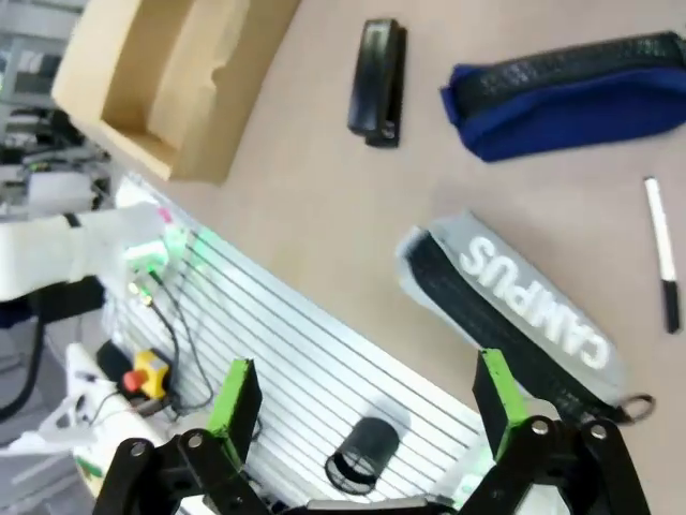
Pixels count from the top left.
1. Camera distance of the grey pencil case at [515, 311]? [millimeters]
274 millimeters
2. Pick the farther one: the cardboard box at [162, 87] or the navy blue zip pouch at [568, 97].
the cardboard box
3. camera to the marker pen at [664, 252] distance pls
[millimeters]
253 millimeters
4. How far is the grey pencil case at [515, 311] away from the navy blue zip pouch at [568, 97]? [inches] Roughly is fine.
6 inches
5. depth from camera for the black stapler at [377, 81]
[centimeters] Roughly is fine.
30 centimeters
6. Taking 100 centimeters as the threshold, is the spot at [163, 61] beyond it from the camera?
nope
